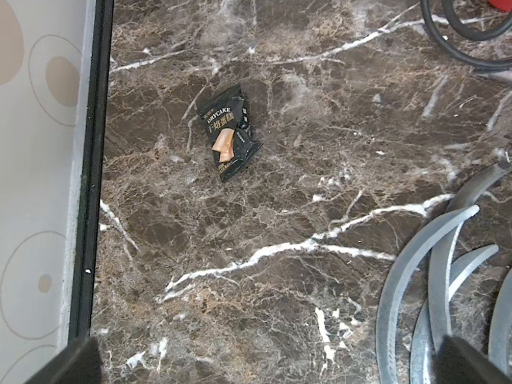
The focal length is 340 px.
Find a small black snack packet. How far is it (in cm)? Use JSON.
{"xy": [224, 114], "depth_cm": 33.2}
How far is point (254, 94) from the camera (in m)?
0.354
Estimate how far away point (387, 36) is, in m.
0.338
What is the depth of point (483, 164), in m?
0.295
